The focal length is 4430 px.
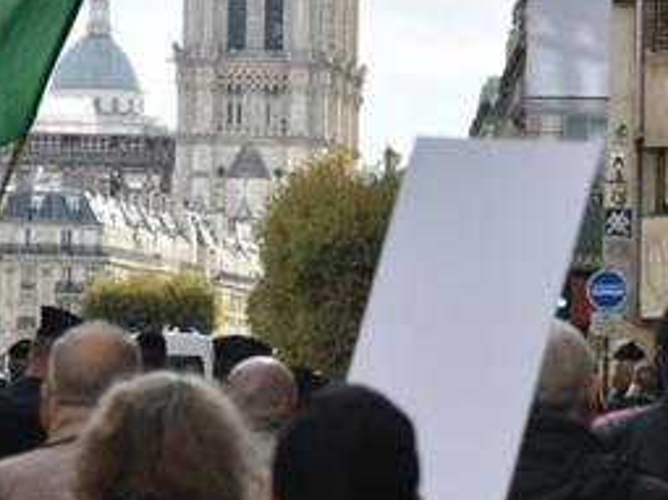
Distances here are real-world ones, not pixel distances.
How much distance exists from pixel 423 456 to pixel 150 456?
475 millimetres

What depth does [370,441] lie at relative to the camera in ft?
21.3

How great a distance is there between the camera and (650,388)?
78.3 ft

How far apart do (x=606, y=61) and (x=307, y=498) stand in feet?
233

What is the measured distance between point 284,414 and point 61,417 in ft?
6.40

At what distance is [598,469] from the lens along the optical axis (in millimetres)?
8518

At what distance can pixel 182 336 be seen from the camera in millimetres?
44117

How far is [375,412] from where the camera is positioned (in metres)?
6.53

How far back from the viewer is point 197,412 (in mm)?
7564

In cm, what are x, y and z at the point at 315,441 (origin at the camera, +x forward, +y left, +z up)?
(653, 3, -28)

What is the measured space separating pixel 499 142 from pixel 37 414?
463 cm

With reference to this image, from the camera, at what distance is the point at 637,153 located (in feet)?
204

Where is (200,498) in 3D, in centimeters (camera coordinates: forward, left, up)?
(762, 23, -43)

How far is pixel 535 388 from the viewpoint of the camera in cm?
834

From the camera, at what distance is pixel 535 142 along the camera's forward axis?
7993 mm

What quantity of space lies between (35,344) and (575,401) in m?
6.15

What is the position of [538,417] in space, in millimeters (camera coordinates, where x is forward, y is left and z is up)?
(8740, -402, -330)
